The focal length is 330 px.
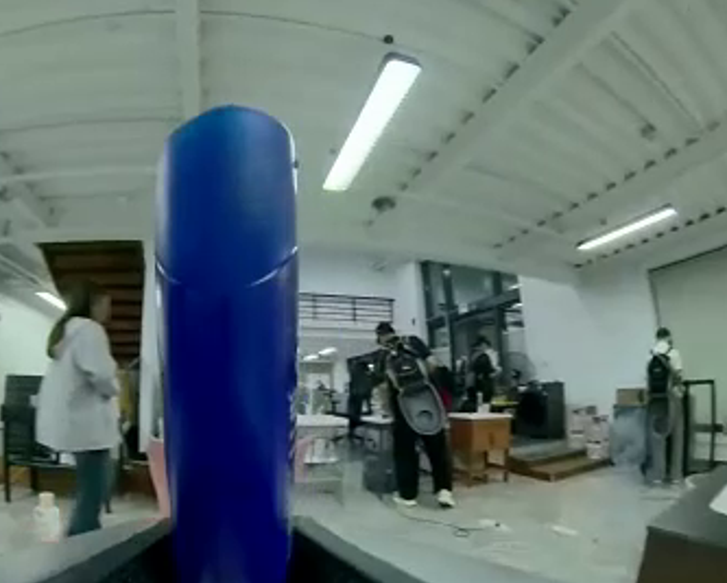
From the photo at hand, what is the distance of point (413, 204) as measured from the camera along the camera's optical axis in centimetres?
363.4

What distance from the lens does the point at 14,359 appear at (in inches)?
126.86

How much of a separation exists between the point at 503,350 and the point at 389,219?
3.726 metres

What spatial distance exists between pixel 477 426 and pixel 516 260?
2355 mm

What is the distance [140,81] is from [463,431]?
4.303 m

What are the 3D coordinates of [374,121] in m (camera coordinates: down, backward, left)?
(-1.015, -1.995, -0.109)

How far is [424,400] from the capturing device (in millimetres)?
2864

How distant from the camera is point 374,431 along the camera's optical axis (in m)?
3.506

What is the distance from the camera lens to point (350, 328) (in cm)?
627.6

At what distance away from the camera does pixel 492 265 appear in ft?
15.276

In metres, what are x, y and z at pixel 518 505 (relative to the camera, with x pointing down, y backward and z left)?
(1.883, -2.805, -1.603)

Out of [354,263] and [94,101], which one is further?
[354,263]

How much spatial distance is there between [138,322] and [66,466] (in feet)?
8.235

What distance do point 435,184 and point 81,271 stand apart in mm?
4045

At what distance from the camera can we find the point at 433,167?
9.570ft

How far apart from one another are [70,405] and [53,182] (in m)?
2.394

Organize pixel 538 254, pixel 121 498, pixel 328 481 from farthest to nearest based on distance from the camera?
1. pixel 538 254
2. pixel 328 481
3. pixel 121 498

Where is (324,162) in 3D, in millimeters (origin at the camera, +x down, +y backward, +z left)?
(-1110, -2846, 291)

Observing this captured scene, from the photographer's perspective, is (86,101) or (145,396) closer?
(86,101)

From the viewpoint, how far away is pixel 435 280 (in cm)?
723.6

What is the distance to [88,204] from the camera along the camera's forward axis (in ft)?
8.404

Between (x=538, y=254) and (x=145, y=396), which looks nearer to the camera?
(x=145, y=396)

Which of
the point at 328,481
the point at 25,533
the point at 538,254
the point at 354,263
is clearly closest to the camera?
the point at 25,533
